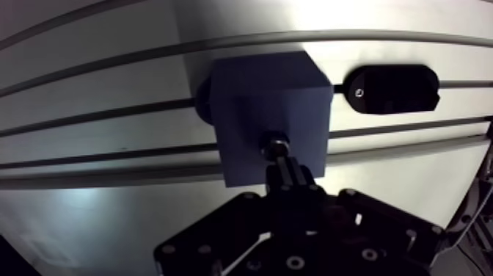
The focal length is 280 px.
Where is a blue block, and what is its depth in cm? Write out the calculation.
Pixel: (273, 92)
Edges: (214, 124), (329, 112)
Size in the image = sqrt((329 - 214)^2 + (124 - 112)^2) = 116 px
True size ≈ 7.3 cm
Depth = focal length * true size / size in the image = 280 * 7.3 / 116 = 17.6 cm
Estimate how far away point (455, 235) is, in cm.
36.6
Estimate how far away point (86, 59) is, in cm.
21.4
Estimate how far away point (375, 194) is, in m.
0.302
